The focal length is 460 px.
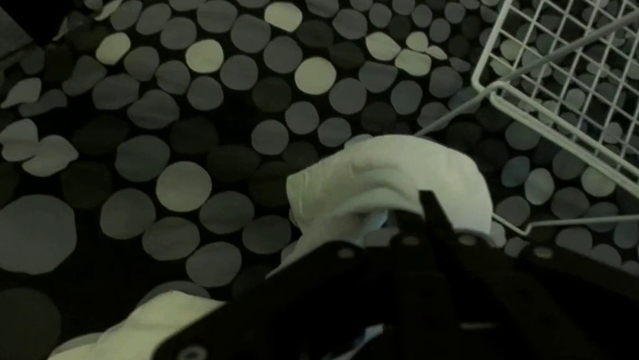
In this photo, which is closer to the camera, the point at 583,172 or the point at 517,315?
the point at 517,315

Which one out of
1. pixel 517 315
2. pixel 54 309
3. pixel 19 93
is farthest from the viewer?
pixel 19 93

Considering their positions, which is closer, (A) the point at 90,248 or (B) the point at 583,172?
(A) the point at 90,248

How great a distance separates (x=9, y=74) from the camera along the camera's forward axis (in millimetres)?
586

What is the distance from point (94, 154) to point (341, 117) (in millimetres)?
270

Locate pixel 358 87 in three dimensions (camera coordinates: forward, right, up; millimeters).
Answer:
(536, 45, 109)

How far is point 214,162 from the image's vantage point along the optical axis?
50.0 cm

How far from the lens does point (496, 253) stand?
0.125 metres

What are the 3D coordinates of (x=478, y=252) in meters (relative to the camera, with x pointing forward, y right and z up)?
(0.125, 0.044, -0.020)

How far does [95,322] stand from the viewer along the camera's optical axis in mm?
458

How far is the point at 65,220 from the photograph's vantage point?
469mm

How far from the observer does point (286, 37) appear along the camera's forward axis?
530 mm

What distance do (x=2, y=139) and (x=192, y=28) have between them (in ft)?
0.785

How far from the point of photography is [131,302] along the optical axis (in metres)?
0.468

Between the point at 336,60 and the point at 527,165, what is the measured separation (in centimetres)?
27.4

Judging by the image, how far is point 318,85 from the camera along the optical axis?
0.529 meters

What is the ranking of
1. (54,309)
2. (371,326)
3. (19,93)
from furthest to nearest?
(19,93) > (54,309) > (371,326)

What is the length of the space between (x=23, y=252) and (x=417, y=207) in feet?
1.458

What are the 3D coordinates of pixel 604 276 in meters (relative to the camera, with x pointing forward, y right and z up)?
(0.111, 0.070, -0.024)

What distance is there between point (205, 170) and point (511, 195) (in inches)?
14.70

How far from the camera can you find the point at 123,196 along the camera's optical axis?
47.9cm

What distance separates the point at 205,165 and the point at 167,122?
0.064m

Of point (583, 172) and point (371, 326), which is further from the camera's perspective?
point (583, 172)
